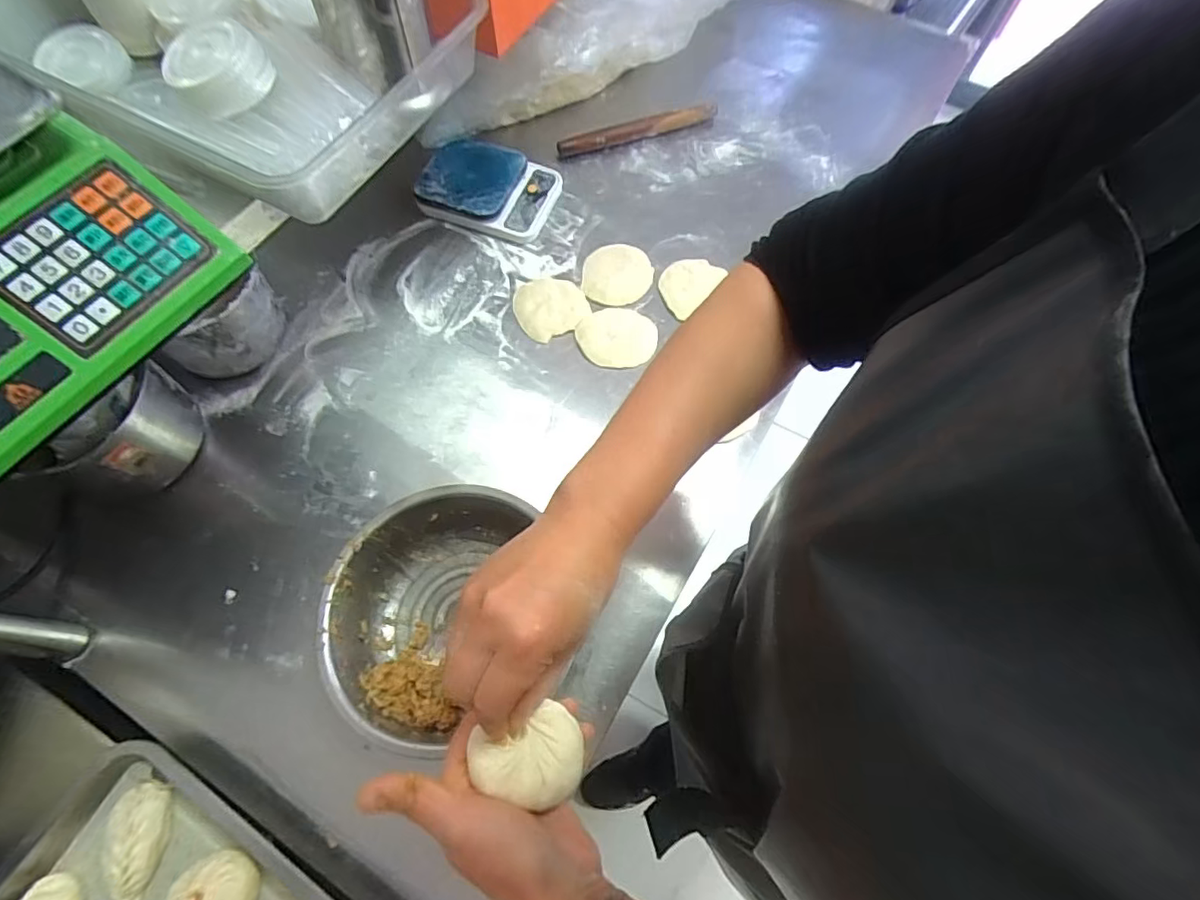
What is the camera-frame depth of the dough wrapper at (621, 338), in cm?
74.4
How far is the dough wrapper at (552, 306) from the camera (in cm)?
76.8
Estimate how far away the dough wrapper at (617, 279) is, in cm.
78.6
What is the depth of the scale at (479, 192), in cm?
82.6
